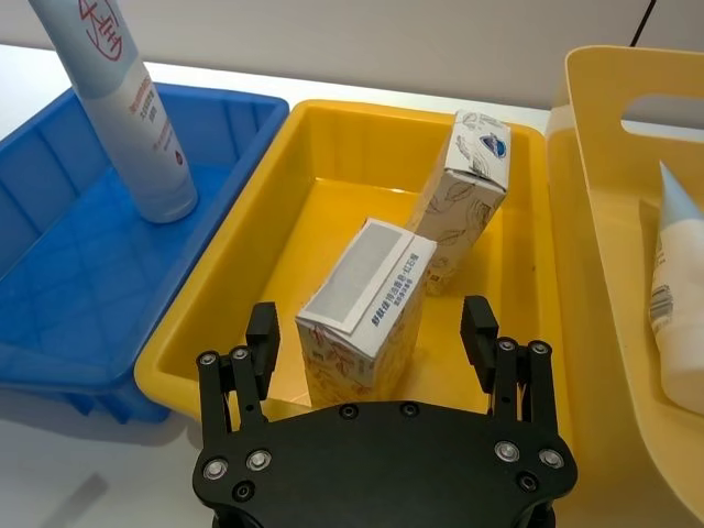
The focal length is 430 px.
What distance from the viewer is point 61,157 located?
319 millimetres

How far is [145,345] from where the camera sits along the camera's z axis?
0.18 meters

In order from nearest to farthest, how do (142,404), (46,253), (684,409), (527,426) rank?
(527,426) → (142,404) → (684,409) → (46,253)

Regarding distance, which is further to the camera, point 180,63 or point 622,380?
point 180,63

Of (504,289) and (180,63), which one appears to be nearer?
(504,289)

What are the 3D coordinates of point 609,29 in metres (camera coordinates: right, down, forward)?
(0.214, -0.195, 0.357)

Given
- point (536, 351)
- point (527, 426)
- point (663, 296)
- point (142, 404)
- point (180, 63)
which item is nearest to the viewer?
point (527, 426)

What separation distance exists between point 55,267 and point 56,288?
0.02 meters

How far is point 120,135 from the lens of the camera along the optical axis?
24.2 centimetres

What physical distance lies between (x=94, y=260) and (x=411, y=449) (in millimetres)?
284

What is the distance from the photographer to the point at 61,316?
0.28 meters

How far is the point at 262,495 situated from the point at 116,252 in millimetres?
265

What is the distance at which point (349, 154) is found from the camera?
0.33 metres

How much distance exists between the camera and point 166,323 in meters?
0.19

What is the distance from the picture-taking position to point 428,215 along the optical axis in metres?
0.23

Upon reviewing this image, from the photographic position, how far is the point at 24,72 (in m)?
0.48

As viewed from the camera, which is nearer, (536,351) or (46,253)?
(536,351)

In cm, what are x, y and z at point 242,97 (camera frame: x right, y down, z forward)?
(-8.3, -12.3, 32.1)

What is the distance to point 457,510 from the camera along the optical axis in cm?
9.2

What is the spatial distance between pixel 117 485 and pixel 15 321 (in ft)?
0.44

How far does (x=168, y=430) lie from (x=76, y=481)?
47mm

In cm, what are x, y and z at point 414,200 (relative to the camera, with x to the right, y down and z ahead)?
(4.7, -4.8, 34.0)

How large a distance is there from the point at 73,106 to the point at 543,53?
1.285ft
